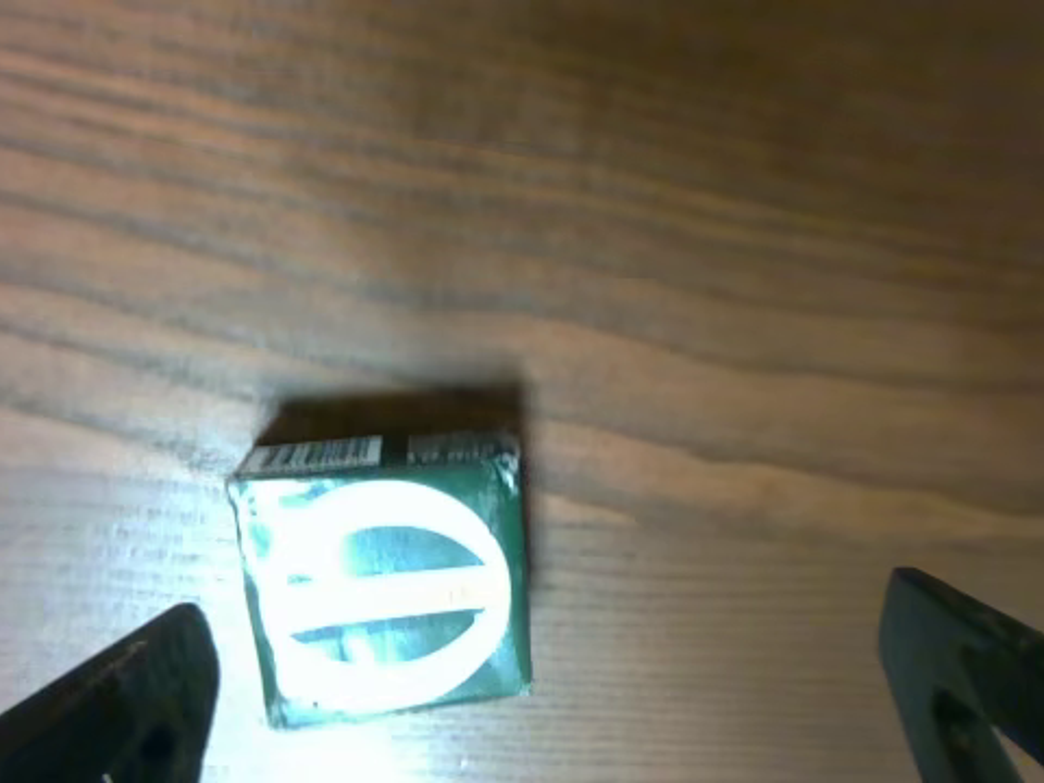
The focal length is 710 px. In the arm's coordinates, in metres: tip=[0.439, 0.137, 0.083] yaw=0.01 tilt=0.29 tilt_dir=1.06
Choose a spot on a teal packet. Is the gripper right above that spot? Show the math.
Teal packet: at (379, 518)
Spot straight below the gripper: (484, 502)
Error right in the image ≈ -0.023 m
Error up in the image ≈ -0.003 m
Image right, in the arm's axes = (cos(yaw), sin(yaw)) = (cos(0.01), sin(0.01)) = (1.000, 0.010)
Image up, in the arm's axes = (-sin(yaw), cos(yaw)) = (-0.010, 1.000)
Move = error right × image right + error up × image up = -0.023 × (1.000, 0.010) + (-0.003) × (-0.010, 1.000) = (-0.023, -0.003) m
Target = tip + move = (0.439, 0.137) + (-0.023, -0.003) = (0.416, 0.134) m
Length of the move = √((-0.023)² + (-0.003)²) = 0.023 m
Lined up (within 0.02 m)? 0.023 ≥ 0.02, so no
